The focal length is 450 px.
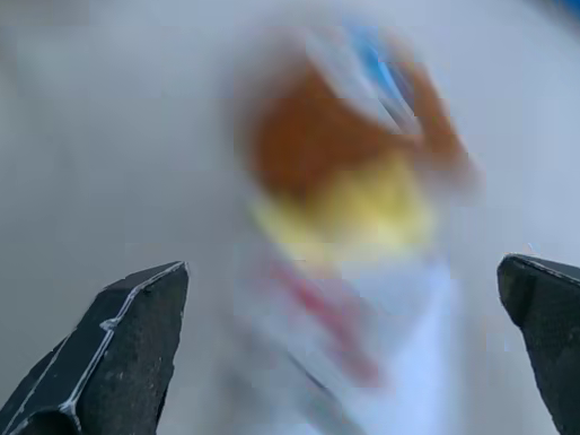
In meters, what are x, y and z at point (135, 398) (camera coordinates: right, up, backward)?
(-0.025, -0.030, -0.072)

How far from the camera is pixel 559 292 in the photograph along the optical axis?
0.079 meters

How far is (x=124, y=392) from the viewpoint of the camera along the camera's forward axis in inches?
2.71

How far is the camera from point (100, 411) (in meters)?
0.062

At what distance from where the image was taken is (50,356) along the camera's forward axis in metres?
0.064

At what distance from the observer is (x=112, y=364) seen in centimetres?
6.5

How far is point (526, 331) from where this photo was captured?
9.2 centimetres

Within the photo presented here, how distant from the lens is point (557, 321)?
0.260 feet

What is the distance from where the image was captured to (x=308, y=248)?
16.4cm

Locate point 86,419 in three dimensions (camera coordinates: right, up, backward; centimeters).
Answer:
(-2.7, -2.7, -5.9)

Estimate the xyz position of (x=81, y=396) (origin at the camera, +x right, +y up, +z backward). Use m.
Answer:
(-0.027, -0.024, -0.058)

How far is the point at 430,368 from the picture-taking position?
0.484 ft
